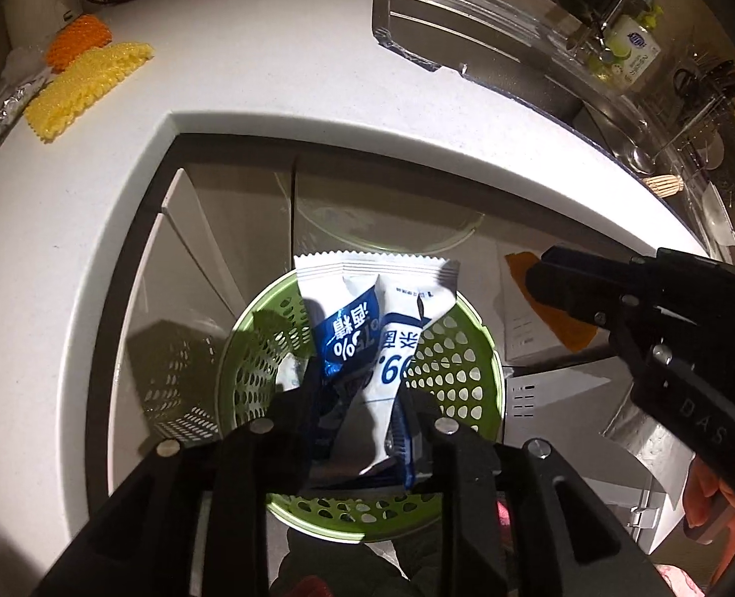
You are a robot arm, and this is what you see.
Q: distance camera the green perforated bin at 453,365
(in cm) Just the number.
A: 34.2
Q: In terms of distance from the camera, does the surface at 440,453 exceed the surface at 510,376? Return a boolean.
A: False
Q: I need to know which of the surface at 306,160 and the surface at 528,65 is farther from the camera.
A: surface at 528,65
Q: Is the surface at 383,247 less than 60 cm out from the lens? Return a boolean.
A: True
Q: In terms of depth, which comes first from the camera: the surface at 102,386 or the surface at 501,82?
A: surface at 102,386
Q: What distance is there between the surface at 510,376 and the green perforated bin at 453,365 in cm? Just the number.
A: 81.4
